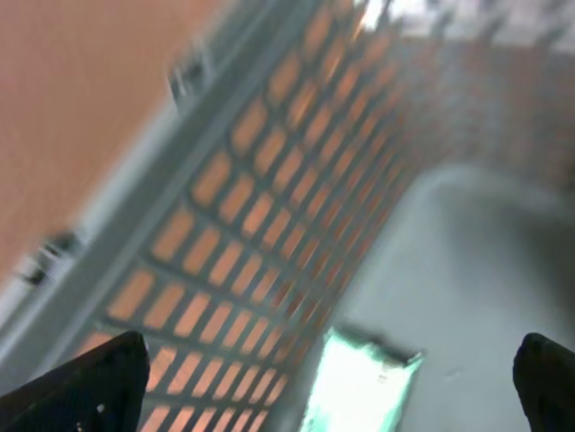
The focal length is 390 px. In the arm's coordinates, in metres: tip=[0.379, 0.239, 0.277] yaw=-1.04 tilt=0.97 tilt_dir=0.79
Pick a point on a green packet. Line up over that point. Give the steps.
Green packet: pixel (364, 376)
Spot straight below the gripper: (437, 396)
Gap right in the picture: about -0.060 m
Gap up in the picture: about 0.017 m
Picture right, in the arm's axes = (cos(yaw), sin(yaw)) = (cos(-1.04), sin(-1.04)) = (0.506, -0.862)
Picture up, in the arm's axes = (-sin(yaw), cos(yaw)) = (0.862, 0.506)
Move = gap right * picture right + gap up * picture up = -0.060 * (0.506, -0.862) + 0.017 * (0.862, 0.506) = (-0.016, 0.060) m
Target = tip + move = (0.379, 0.239) + (-0.016, 0.060) = (0.363, 0.299) m
Length of the move = sqrt((-0.016)^2 + 0.060^2) = 0.062 m
Lined up to begin with (within 0.02 m)? 0.062 >= 0.02, so no
